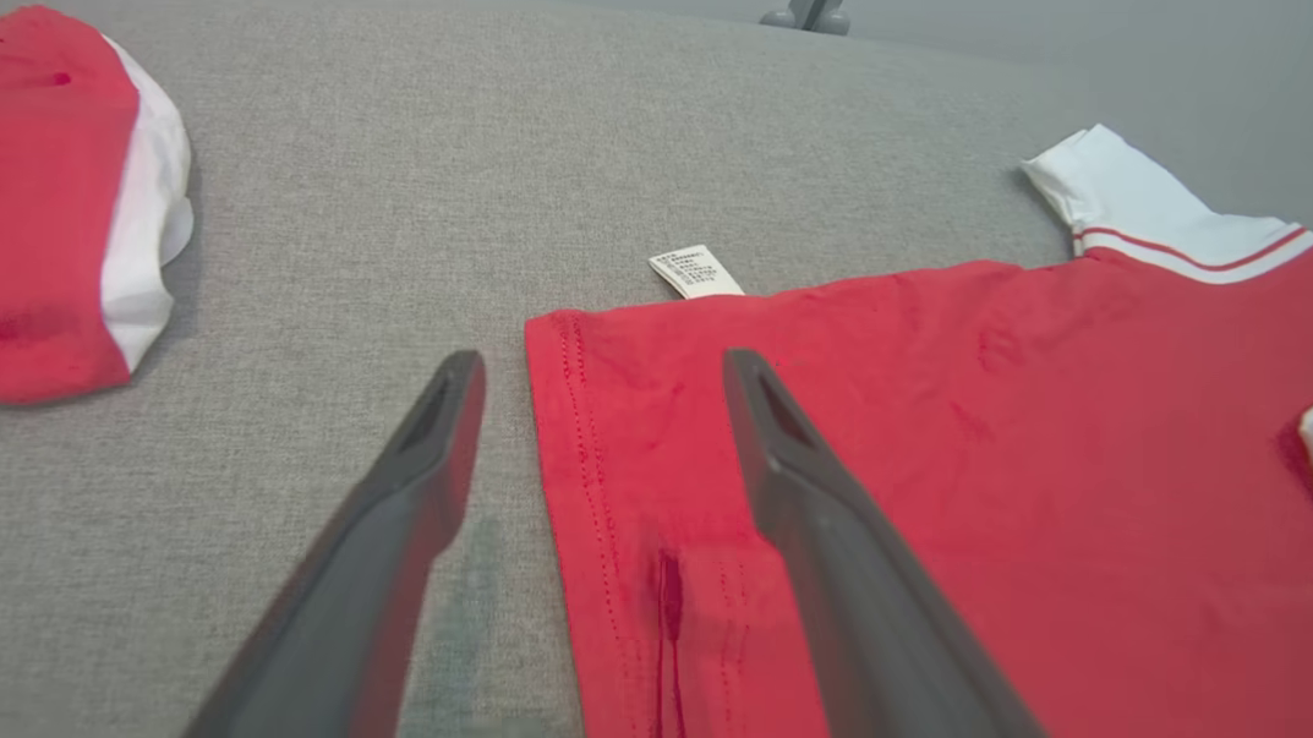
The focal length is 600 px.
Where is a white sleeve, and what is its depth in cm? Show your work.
Position in the image: (1133, 213)
Edge pixels: (1031, 160), (1257, 274)
Size in the image = √((1257 − 1031)² + (274 − 160)²) = 253 px
True size ≈ 12.5 cm
Depth = focal length × true size / size in the image = 600 × 12.5 / 253 = 29.6 cm
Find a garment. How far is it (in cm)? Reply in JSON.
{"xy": [12, 146], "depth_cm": 17.2}
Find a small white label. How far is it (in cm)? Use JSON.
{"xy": [693, 271], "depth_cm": 22.3}
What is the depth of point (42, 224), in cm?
16.3
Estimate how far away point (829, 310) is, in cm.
21.4
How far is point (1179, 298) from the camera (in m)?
0.258
